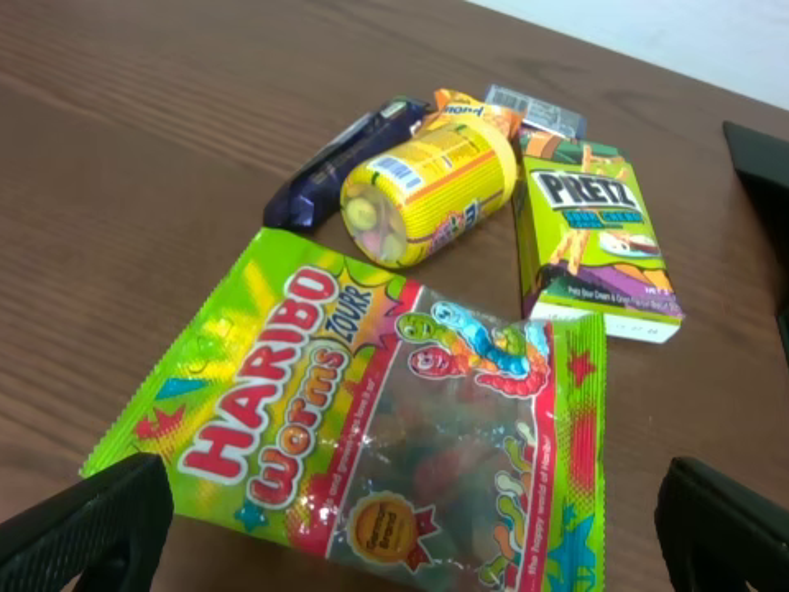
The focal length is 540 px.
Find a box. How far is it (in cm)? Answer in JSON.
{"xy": [590, 252], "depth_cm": 28.3}
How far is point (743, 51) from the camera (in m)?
0.523
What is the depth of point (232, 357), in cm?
22.4
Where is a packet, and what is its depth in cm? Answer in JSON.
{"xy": [370, 421], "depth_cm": 20.8}
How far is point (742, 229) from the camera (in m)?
0.382
